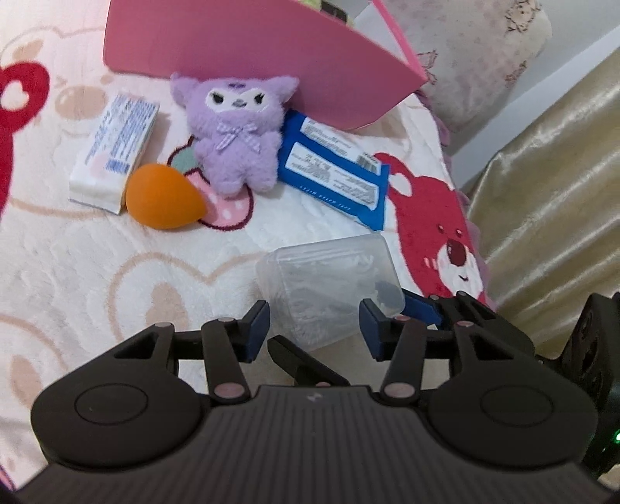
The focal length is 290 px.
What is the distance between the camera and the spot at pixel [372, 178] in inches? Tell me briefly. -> Around 10.7 in.
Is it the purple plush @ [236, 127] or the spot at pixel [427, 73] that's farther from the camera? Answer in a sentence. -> The spot at pixel [427, 73] is further away.
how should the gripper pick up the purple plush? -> Close gently around its body with light force, since it's soft and will squash.
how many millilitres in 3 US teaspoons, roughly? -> About 15 mL
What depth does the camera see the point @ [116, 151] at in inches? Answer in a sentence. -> It's 5.8 in away.
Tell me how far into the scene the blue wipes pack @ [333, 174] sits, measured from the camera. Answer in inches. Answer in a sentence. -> The camera is 9.7 in from the blue wipes pack @ [333, 174].
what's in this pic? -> A black gripper is at a clear, ridged object on a bear-print cloth, with a purple plush, an orange item, two packets and a pink box nearby.
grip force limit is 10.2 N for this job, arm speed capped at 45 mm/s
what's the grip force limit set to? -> The grip force limit is 10.2 N.
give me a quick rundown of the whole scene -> A black two-fingered gripper reaches over a pale bed-like surface with a bear pattern, with its fingers at a clear, ridged object. Behind that are a purple plush, a rounded orange item, a white packet and a blue and white packet. A pink box sits at the top, with a shiny beige curtain-like fabric off to the right.
